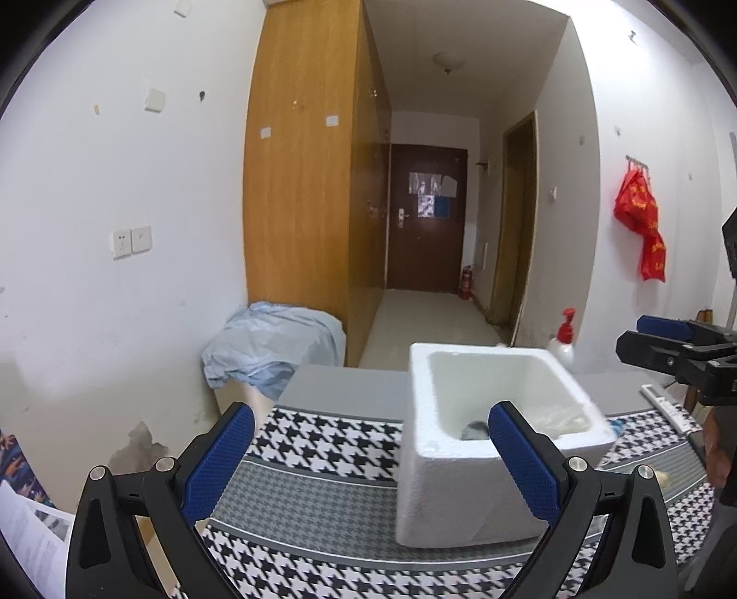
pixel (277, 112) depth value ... 3.7 ft
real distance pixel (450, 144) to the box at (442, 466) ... 13.1 ft
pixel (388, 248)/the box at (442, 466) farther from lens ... pixel (388, 248)
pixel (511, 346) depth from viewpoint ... 7.1 ft
